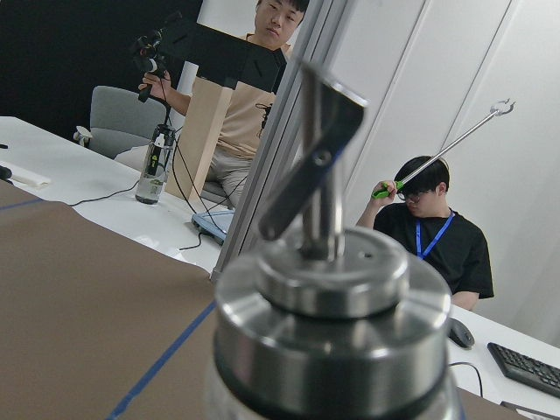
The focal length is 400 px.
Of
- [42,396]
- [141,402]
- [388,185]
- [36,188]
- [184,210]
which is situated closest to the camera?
[42,396]

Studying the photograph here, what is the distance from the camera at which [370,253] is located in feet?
0.512

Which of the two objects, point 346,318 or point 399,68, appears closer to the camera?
point 346,318

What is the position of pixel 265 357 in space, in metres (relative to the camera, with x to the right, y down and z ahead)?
(-0.005, 0.049, 0.132)

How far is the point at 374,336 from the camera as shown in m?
0.130

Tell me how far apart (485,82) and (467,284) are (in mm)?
1262

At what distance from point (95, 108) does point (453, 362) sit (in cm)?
224.3

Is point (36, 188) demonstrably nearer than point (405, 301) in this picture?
No

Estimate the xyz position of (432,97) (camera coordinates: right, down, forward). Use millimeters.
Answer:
(884, -648, 2359)

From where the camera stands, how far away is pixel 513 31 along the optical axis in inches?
87.21

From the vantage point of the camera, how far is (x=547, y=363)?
44.18 inches

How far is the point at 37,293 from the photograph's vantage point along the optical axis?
51.4cm

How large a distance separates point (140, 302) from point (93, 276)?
0.085 meters

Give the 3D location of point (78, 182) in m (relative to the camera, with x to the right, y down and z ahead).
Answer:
(-0.592, -0.077, 1.181)

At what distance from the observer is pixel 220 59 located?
1.253m

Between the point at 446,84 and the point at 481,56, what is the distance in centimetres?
23.0

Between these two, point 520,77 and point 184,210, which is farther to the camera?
point 520,77

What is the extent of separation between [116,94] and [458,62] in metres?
1.981

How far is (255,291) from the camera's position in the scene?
0.153 m

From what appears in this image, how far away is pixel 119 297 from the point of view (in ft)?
1.859

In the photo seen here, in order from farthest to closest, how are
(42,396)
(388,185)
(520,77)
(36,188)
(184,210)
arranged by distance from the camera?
1. (520,77)
2. (388,185)
3. (184,210)
4. (36,188)
5. (42,396)

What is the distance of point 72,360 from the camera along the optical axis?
43.4 cm
